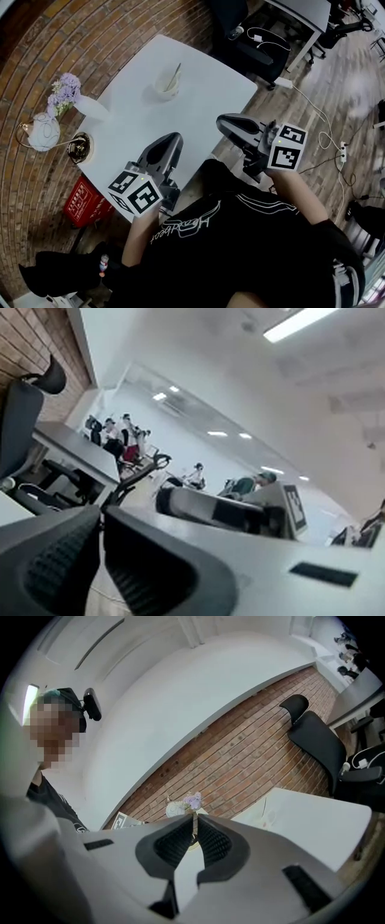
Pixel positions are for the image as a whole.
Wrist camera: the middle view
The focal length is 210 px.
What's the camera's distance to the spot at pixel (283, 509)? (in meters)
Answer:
0.245m
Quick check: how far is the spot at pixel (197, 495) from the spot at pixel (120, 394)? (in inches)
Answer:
173.6in
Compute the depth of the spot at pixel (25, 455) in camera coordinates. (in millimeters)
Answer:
998mm
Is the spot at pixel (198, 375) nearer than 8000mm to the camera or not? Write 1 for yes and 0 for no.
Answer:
1
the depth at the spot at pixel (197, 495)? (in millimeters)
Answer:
199mm
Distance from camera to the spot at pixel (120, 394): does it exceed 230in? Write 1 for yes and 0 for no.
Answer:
0
